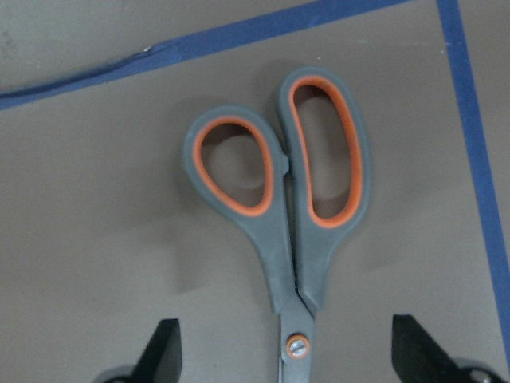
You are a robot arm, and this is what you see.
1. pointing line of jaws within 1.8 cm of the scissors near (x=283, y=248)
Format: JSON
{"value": false}
